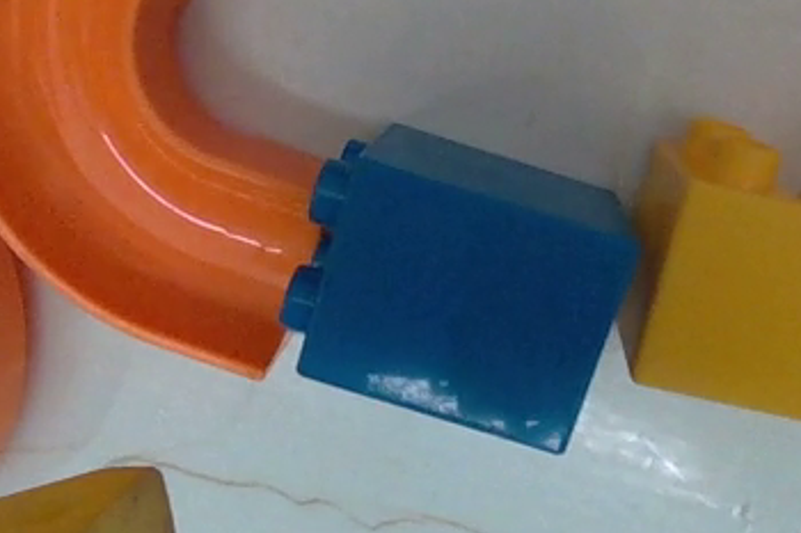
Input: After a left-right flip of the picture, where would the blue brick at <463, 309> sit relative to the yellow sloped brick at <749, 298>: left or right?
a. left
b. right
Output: b
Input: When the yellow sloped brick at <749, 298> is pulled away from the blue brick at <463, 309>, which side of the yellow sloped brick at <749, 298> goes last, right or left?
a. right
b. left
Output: b
